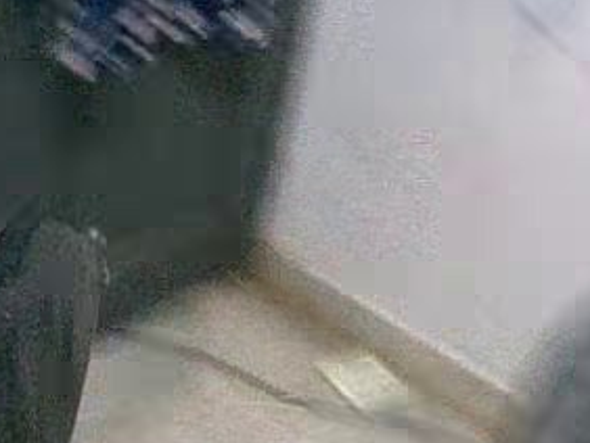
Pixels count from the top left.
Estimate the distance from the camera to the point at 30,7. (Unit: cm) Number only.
85.4
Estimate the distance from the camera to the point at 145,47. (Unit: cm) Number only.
93.6
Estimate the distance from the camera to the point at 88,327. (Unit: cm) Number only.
9.6
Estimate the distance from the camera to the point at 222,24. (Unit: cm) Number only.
102.2
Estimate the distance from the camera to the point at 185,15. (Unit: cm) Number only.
96.9
